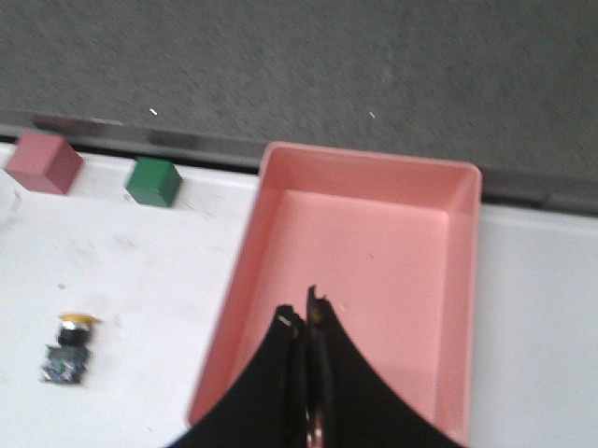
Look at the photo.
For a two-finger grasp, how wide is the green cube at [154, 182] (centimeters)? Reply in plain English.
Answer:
Maybe 6.0 cm.
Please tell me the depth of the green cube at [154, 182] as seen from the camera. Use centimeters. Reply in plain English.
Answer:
Close to 58.4 cm.
